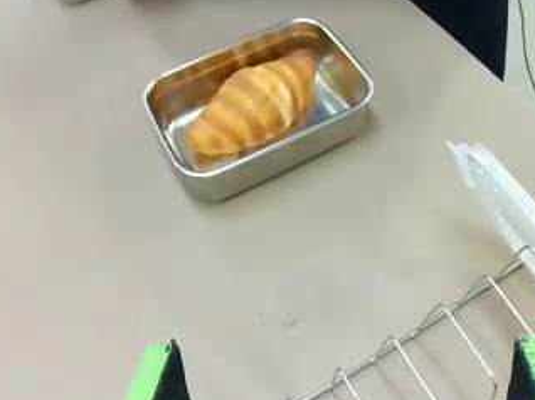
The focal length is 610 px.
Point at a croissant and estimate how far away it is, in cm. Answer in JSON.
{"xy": [263, 101], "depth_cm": 54.2}
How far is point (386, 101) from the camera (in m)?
0.582
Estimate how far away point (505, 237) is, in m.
0.491
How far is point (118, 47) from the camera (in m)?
0.646
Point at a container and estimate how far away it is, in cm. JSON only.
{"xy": [180, 93], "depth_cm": 55.9}
